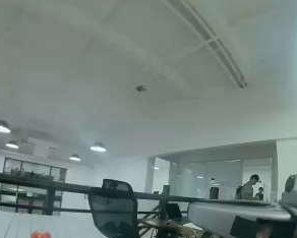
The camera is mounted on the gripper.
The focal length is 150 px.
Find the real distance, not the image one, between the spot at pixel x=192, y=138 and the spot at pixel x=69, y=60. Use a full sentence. The Euclidean distance from the spot at pixel x=192, y=138 to the spot at pixel x=69, y=60 measures 10.5 feet.
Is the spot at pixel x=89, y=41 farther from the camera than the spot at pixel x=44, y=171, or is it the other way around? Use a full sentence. Between the spot at pixel x=89, y=41 and the spot at pixel x=44, y=171, the more distant from the lens is the spot at pixel x=44, y=171.
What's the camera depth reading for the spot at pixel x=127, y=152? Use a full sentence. In camera coordinates, the spot at pixel x=127, y=152 has a depth of 15.8 feet.
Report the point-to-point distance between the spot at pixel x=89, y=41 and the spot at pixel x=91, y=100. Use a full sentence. The 3D distance between the spot at pixel x=89, y=41 and the spot at pixel x=91, y=100 comes to 5.7 feet.
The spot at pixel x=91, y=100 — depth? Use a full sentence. The distance from the camera to the spot at pixel x=91, y=100 comes out to 13.6 feet.
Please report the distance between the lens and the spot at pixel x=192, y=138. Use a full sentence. The distance from the camera to the spot at pixel x=192, y=138 comes out to 11.9 feet.
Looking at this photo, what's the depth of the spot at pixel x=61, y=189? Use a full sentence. In camera coordinates, the spot at pixel x=61, y=189 has a depth of 3.4 feet.
